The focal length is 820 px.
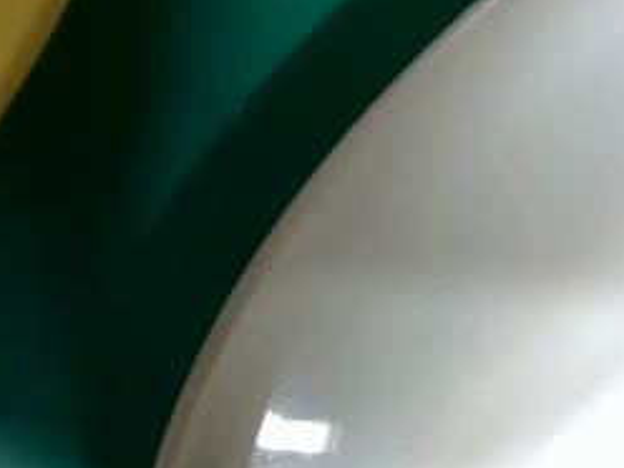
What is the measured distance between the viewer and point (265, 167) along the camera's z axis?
0.082 metres

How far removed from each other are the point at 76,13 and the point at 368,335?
0.045 m

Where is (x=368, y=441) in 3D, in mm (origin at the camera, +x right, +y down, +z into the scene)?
(6, 24, 97)

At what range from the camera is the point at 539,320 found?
97 mm

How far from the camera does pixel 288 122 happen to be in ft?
0.266

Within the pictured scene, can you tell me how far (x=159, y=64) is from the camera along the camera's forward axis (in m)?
0.077

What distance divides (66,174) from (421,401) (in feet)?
0.157

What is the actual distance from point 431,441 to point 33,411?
1.83 inches

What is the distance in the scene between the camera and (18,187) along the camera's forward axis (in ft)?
0.258

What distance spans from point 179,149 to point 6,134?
0.056 ft

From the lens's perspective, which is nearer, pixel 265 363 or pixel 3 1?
pixel 3 1

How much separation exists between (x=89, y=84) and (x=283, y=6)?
0.77 inches

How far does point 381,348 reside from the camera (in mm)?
92

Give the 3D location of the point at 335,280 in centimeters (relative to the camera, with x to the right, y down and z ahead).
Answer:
(0.2, 0.5, 8.7)

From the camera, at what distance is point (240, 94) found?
79mm

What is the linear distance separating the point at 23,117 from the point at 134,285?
2.1cm

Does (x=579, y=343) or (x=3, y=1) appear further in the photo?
(x=579, y=343)

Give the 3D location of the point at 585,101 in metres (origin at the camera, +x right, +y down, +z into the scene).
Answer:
(0.027, -0.013, 0.089)

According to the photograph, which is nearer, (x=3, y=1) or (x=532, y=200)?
(x=3, y=1)

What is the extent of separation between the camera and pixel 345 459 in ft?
0.317

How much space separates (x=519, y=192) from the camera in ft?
0.294
